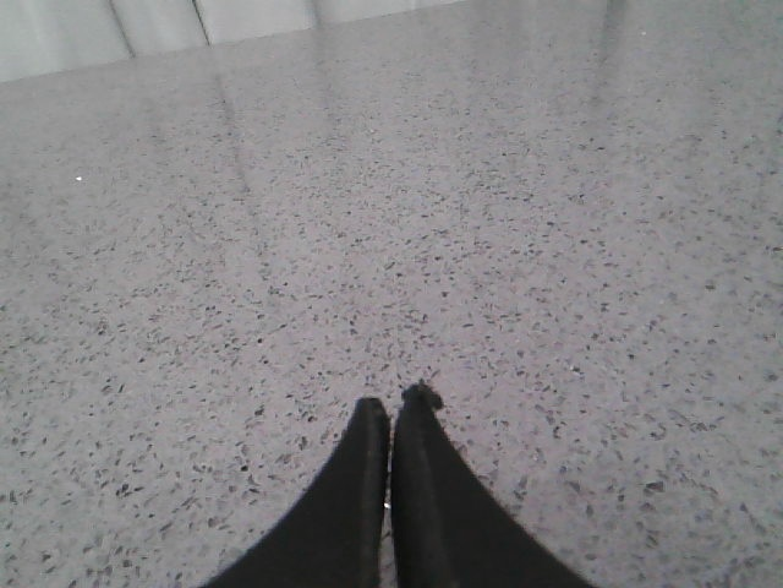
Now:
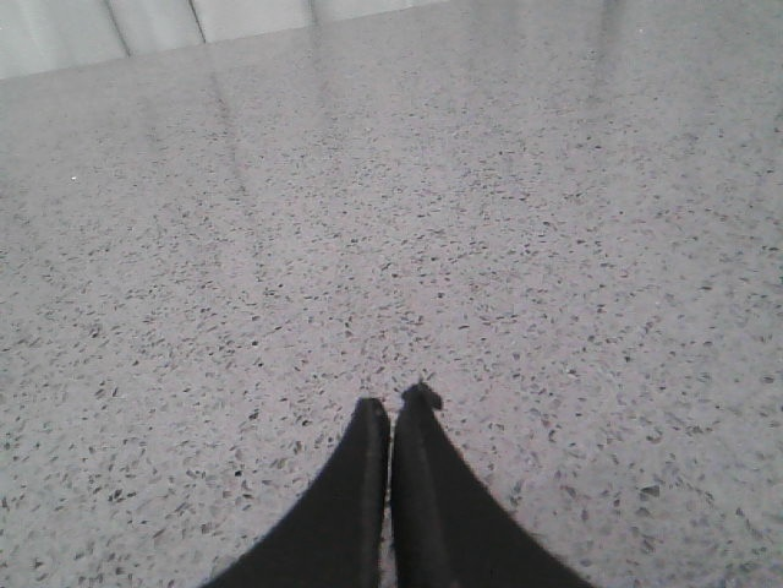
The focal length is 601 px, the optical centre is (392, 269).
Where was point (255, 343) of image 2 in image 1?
[260, 341]
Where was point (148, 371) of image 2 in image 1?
[154, 368]
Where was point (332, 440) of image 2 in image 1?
[337, 436]
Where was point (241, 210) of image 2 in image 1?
[246, 210]
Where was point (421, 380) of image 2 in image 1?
[423, 378]
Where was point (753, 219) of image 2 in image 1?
[756, 220]
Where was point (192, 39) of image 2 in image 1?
[196, 41]
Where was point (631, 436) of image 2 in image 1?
[636, 433]
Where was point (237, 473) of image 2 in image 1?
[244, 468]
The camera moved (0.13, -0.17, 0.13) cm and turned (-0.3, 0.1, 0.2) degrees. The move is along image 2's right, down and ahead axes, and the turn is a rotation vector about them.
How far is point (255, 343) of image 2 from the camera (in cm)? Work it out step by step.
Match in image 1: (260, 341)
Lens distortion: small
Corrected for the turn = (260, 341) rotated by (0.3, -0.1, -0.2) degrees = (259, 338)
Shift in y = 338 - 343 = -5 px, too small to triangulate
Depth by eye ≈ 20.5 cm
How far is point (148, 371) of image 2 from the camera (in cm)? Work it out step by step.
Match in image 1: (154, 368)
Lens distortion: small
Corrected for the turn = (154, 368) rotated by (0.3, -0.1, -0.2) degrees = (153, 366)
Shift in x = 153 - 148 = 5 px, too small to triangulate
Depth by eye ≈ 20.1 cm
